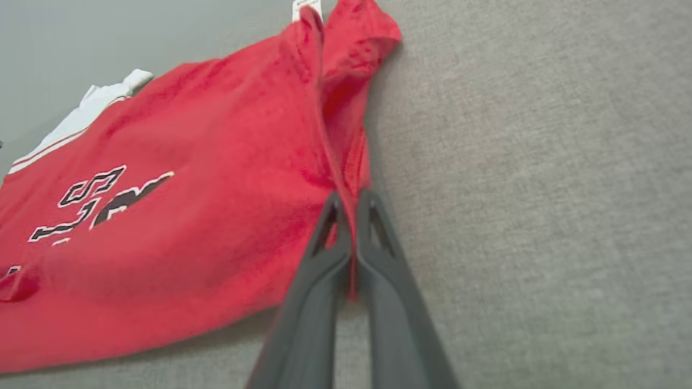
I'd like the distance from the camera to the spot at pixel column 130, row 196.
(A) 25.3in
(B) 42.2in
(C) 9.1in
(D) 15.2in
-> (C)
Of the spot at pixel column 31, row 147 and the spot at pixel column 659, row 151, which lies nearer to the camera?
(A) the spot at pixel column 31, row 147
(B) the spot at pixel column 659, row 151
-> (B)
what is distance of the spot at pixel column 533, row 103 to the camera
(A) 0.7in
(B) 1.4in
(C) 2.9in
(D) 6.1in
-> (D)
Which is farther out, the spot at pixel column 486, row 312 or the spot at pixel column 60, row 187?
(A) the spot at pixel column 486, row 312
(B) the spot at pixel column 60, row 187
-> (B)
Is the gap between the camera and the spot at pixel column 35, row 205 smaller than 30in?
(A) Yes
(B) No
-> (A)
